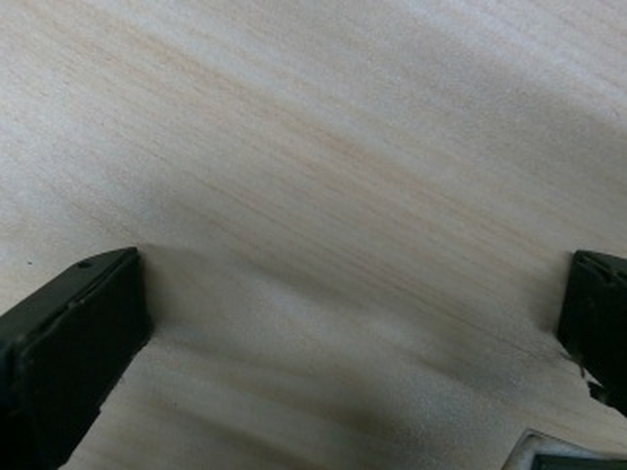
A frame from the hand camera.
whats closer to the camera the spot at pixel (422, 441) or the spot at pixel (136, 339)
the spot at pixel (136, 339)
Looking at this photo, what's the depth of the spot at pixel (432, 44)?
about 83 millimeters
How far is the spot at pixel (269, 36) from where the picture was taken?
about 83 millimeters
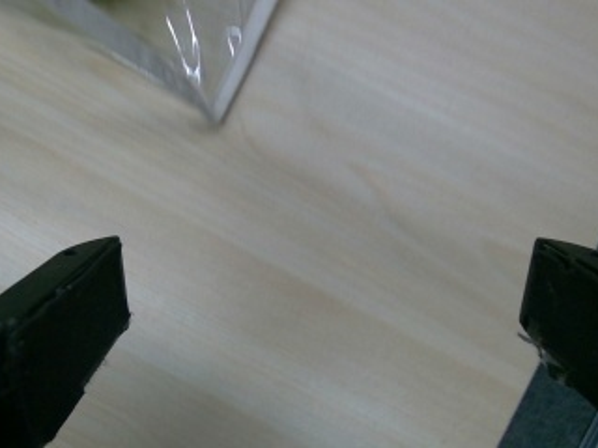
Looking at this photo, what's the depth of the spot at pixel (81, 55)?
about 224 millimeters
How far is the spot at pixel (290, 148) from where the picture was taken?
about 227 millimeters
